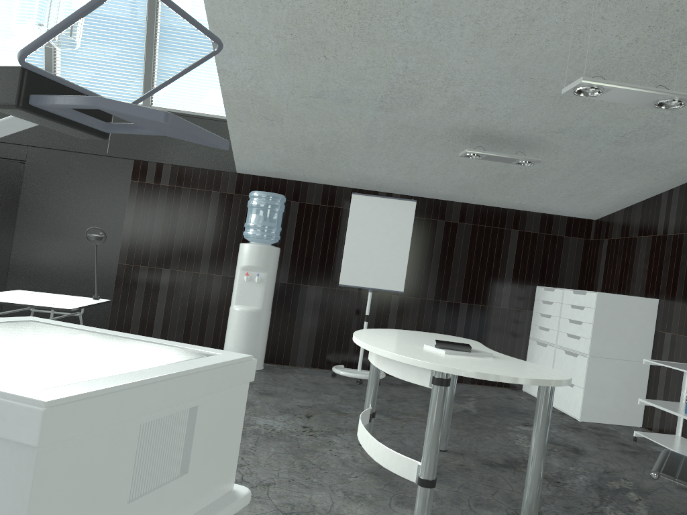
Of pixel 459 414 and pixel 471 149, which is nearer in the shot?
pixel 471 149

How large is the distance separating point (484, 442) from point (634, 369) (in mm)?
1979

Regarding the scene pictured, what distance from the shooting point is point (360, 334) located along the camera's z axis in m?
3.47

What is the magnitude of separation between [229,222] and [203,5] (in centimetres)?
221

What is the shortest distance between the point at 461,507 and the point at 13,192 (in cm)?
547

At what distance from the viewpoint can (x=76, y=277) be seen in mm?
6168

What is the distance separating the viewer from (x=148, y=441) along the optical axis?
864 millimetres

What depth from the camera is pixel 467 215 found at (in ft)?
21.5

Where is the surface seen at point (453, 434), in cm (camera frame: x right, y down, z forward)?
(81, 130, 438)

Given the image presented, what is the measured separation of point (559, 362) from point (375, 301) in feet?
6.41

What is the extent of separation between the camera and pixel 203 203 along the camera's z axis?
248 inches

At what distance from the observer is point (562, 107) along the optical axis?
4.08m

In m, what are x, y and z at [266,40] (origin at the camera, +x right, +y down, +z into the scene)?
(-0.47, -1.32, 3.63)

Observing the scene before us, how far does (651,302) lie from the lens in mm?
5356

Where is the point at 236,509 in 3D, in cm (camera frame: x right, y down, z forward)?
(-20, 46, 109)

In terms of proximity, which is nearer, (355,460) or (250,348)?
(355,460)

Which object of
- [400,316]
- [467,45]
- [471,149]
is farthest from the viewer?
[400,316]

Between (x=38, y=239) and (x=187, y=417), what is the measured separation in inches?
234

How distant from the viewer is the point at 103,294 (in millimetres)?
6193

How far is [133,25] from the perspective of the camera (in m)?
0.92

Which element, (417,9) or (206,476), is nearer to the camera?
(206,476)

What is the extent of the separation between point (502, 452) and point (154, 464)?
11.8 feet

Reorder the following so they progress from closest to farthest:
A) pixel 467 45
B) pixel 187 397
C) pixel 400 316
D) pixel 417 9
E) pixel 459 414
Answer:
pixel 187 397 < pixel 417 9 < pixel 467 45 < pixel 459 414 < pixel 400 316
